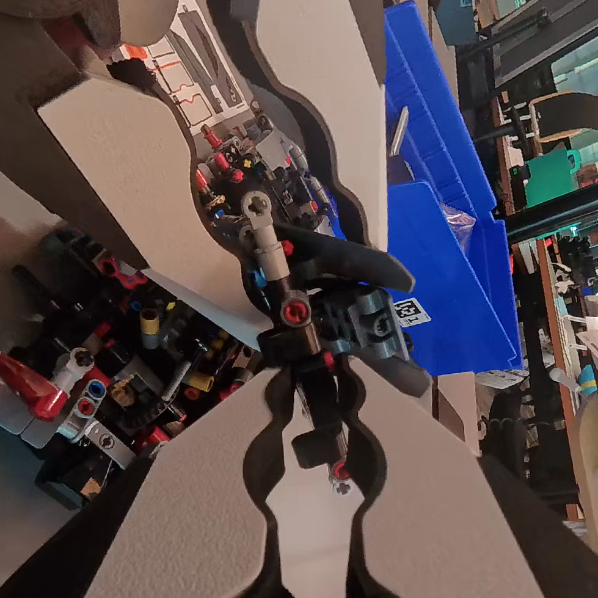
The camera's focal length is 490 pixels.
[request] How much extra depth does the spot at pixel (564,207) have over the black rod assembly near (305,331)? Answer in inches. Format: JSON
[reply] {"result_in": 34.5}
